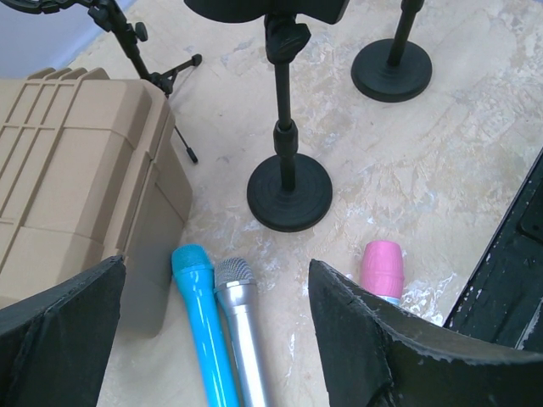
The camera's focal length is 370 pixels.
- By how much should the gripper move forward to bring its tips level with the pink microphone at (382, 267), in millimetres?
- Roughly 127 millimetres ahead of the tips.
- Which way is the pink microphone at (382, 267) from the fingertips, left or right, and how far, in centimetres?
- Best guess: 16.3 centimetres right.
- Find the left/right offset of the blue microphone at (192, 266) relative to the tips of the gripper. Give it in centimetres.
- Looks like 4.1 centimetres left.
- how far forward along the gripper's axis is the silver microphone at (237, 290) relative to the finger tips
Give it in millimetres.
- Roughly 115 millimetres ahead of the tips.
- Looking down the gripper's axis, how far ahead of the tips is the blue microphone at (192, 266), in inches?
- 5.6 inches in the pointing direction.
